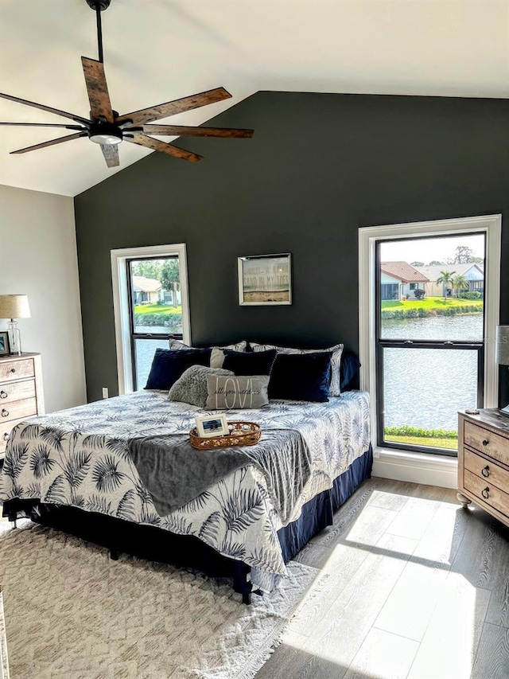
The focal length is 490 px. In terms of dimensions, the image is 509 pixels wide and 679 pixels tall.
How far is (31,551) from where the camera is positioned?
2.98m

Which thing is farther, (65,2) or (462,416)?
(462,416)

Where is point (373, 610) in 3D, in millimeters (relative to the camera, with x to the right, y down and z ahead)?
(575, 1308, 2355)

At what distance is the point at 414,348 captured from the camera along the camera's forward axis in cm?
388

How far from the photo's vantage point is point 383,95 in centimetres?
370

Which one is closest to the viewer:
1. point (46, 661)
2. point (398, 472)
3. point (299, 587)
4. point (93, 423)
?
point (46, 661)

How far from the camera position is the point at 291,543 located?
2.76m

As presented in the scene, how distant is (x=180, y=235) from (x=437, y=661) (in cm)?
401

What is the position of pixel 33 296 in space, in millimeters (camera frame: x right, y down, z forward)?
(-2311, -450, 5098)

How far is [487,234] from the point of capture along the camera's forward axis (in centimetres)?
342

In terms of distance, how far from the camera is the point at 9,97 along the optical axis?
88.3 inches

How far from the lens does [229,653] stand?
2.08 m

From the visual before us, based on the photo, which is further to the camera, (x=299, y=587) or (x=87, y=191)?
(x=87, y=191)

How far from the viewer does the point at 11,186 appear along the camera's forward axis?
4.80 m

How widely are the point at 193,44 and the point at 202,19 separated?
1.31 feet

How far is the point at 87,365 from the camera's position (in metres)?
5.66

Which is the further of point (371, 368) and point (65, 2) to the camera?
point (371, 368)

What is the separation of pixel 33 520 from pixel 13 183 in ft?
10.6

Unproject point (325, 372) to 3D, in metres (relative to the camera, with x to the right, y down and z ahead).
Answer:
(0.54, 0.25, 3.69)

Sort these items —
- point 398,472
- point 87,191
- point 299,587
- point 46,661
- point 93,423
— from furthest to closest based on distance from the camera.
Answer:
point 87,191
point 398,472
point 93,423
point 299,587
point 46,661

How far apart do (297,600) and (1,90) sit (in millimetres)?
3771

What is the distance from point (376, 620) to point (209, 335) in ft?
9.97

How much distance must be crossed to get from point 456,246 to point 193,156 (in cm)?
203
